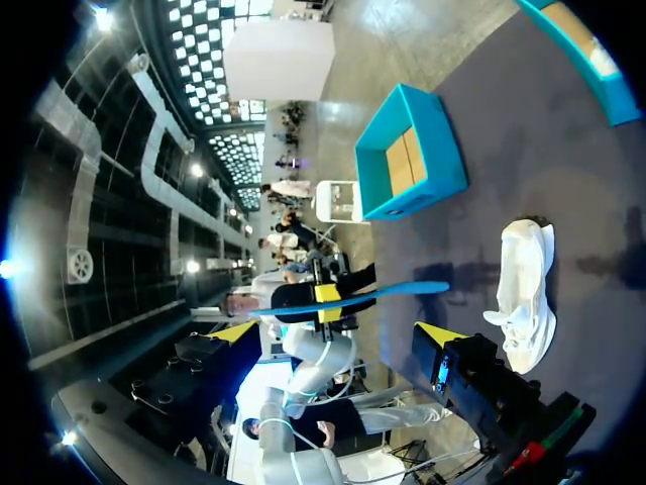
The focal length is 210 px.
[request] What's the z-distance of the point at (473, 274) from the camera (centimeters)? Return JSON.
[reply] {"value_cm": 43.6}
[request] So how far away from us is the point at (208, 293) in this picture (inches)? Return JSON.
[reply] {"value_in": 250.2}
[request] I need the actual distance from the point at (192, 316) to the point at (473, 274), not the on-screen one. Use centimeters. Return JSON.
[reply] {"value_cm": 722.0}
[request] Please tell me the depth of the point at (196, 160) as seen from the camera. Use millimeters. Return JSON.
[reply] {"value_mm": 5607}
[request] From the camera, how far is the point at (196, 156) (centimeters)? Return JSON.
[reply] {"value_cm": 556.8}
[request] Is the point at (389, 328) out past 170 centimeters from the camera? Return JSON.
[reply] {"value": false}
